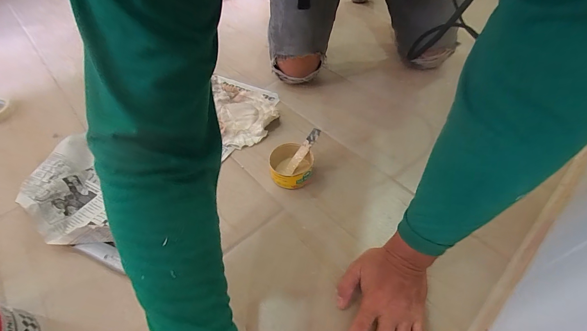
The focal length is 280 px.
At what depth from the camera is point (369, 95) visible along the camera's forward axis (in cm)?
75.2

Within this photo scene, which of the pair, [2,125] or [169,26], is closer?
[169,26]

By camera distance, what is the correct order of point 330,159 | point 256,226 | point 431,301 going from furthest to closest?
point 330,159, point 256,226, point 431,301

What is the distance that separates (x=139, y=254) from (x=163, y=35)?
7.21 inches

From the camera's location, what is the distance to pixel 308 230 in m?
0.476

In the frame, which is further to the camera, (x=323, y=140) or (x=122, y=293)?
(x=323, y=140)

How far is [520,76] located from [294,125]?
48.7 cm

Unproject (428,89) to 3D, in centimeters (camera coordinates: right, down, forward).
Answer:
(36.6, -20.4, 75.9)

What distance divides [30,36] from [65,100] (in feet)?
1.875

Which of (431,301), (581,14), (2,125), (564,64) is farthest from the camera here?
(2,125)

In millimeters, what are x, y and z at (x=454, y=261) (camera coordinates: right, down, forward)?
(262, 156, 458)

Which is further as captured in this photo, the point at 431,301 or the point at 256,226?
the point at 256,226

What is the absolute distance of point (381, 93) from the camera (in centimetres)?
76.4

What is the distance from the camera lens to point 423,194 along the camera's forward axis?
0.340 metres

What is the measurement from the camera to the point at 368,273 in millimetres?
393

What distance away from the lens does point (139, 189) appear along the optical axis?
245 mm

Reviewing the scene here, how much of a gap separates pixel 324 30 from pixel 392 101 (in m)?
0.252

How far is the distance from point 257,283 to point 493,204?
1.043 ft

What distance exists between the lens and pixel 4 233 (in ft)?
1.612

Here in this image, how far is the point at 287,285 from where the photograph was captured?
0.419 m

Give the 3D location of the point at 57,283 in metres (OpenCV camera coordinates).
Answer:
(-0.359, 0.179, 0.427)

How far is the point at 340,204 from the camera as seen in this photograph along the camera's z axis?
1.687 ft

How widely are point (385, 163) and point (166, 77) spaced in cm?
46.9
